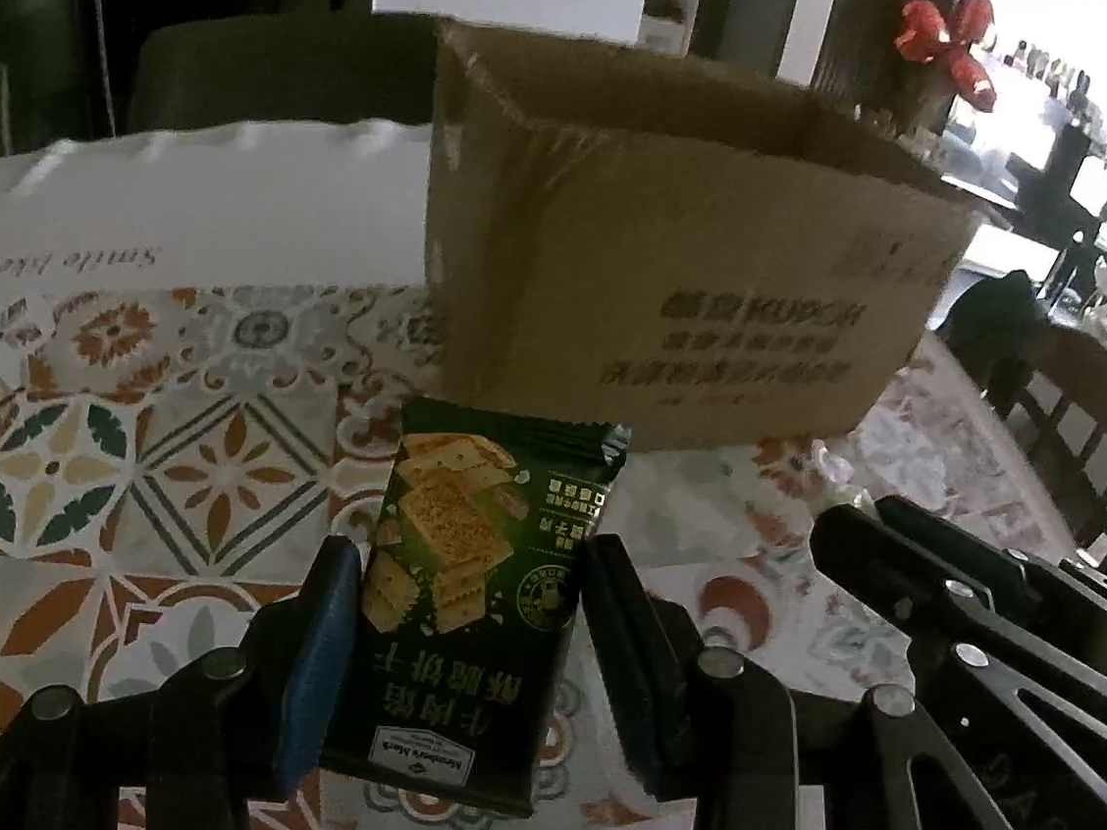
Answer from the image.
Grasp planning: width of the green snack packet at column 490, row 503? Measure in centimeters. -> Approximately 4.0 cm.
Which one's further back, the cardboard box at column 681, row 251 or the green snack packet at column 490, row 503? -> The cardboard box.
